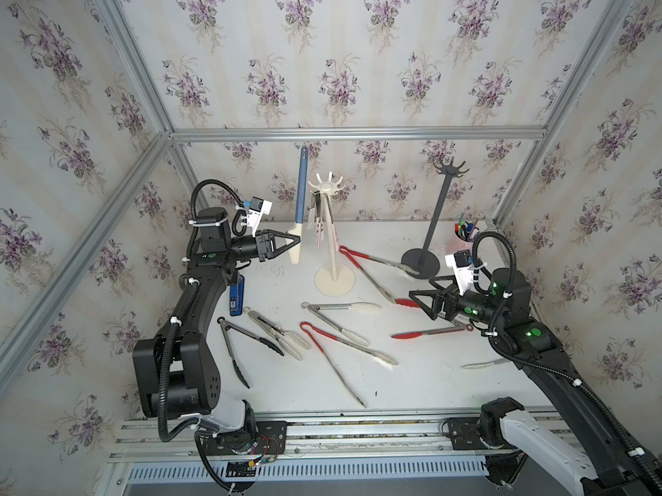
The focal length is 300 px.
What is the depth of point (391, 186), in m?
1.166
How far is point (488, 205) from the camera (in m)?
1.242
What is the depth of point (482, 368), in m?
0.843
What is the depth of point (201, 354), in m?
0.435
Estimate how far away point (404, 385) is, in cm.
83.4
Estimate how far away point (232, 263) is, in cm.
64.6
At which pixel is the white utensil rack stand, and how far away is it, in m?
(333, 282), 1.044 m
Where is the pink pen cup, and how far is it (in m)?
(464, 230), 1.044 m
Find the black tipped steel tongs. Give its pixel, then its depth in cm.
(226, 323), 93.2 cm
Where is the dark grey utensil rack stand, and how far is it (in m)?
(423, 263), 1.091 m
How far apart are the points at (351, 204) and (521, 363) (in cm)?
84.2
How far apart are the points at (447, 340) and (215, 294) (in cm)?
68.4
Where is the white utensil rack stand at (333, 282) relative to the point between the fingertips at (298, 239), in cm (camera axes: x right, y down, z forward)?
7.1, 13.8, 29.8
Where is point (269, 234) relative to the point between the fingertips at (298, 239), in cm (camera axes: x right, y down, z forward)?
-6.0, -1.1, -4.5
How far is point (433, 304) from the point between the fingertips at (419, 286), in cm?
8.7
